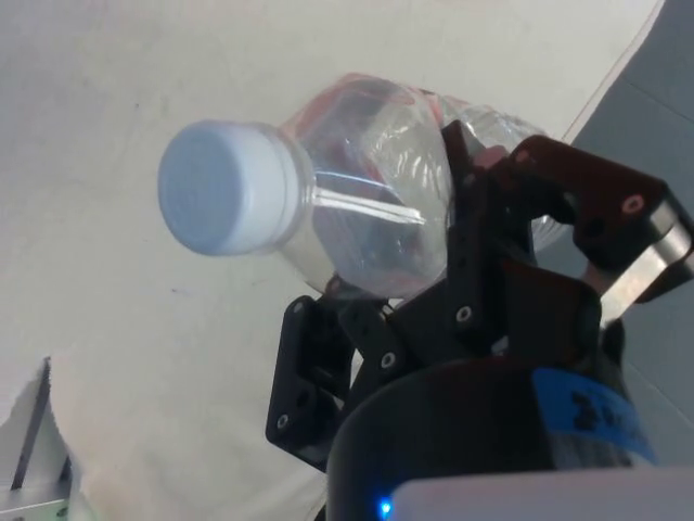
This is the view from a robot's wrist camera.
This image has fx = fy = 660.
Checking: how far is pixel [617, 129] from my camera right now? 125.0 centimeters
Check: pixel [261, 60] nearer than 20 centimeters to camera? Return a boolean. false
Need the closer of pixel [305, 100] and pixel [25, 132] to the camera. pixel [25, 132]
